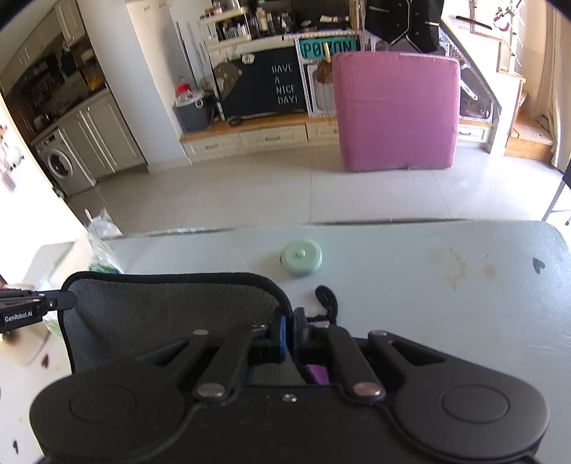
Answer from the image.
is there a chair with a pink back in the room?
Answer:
yes, there is
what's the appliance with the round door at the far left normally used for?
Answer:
it's normally used for washing clothes.
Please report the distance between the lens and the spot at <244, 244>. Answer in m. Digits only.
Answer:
0.37
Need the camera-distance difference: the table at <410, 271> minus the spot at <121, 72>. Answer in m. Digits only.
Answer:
-1.03
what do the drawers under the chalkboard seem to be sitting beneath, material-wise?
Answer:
they seem to be under a wooden top.
